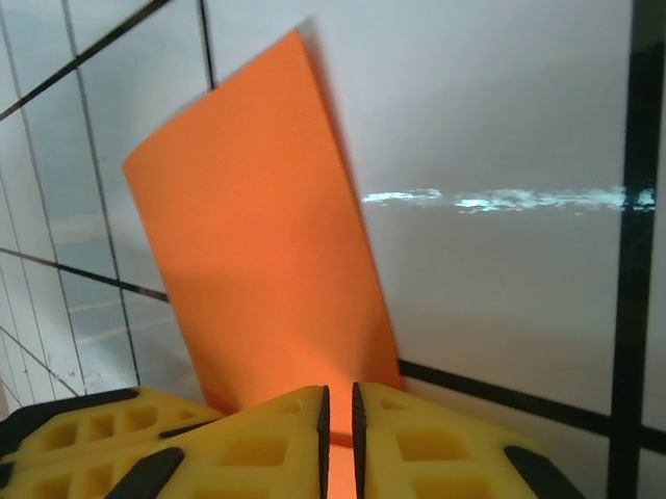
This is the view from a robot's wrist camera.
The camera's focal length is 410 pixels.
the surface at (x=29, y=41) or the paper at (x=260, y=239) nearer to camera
paper at (x=260, y=239)
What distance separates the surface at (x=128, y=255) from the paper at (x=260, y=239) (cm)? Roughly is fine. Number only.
10
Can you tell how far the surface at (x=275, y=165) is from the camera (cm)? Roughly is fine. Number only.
11
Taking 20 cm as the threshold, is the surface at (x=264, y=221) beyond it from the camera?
no
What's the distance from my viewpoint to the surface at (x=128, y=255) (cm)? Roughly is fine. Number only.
18
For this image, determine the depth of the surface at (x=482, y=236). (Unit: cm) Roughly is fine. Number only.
7
